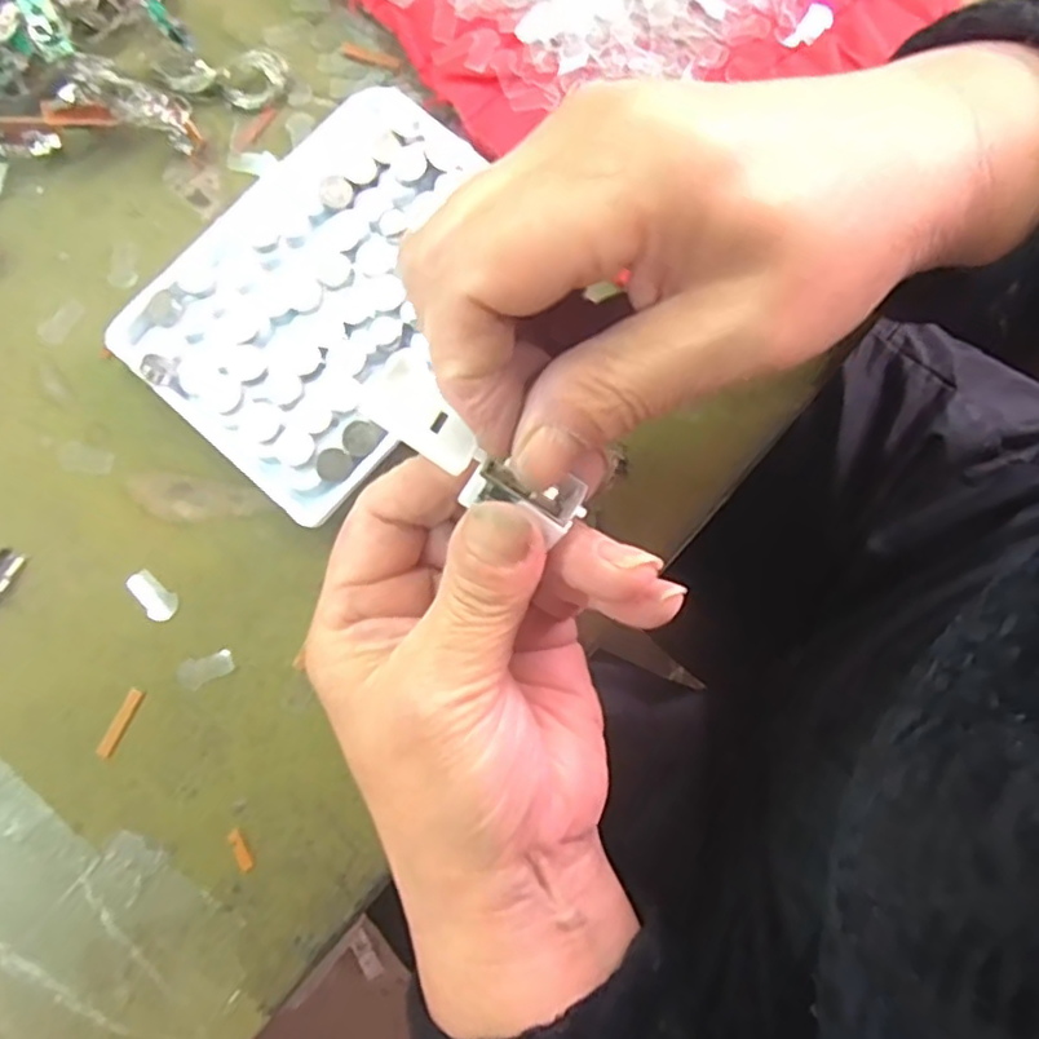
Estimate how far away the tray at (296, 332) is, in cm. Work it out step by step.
Endpoints: (472, 146), (203, 437)
Actual size ≈ 13.2 cm
Apparent size = √((472 − 203)² + (437 − 146)²) = 396 px
Focal length ≈ 770 px
Distance = focal length × actual size ÷ apparent size = 770 × 13.2 ÷ 396 = 25.7 cm
